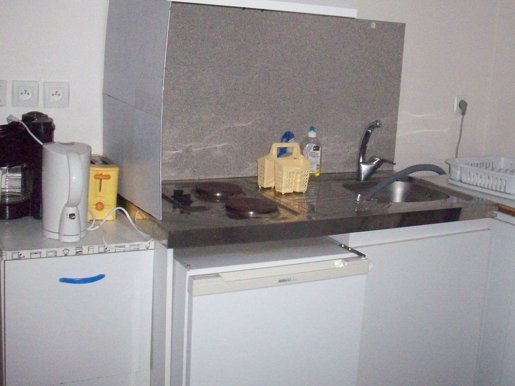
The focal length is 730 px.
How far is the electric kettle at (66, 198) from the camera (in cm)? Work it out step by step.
Edges: (66, 142), (66, 241)
True size: about 27.9 cm
Size in pixels = 241 - 142 = 99 px
Distance from the camera = focal length * true size / size in pixels = 730 * 27.9 / 99 = 205.7 cm
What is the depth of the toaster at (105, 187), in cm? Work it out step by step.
Edges: (104, 156), (100, 220)
True size: about 20.0 cm
Size in pixels = sqrt((104 - 100)^2 + (220 - 156)^2) = 64 px
Distance from the camera = focal length * true size / size in pixels = 730 * 20.0 / 64 = 228.1 cm
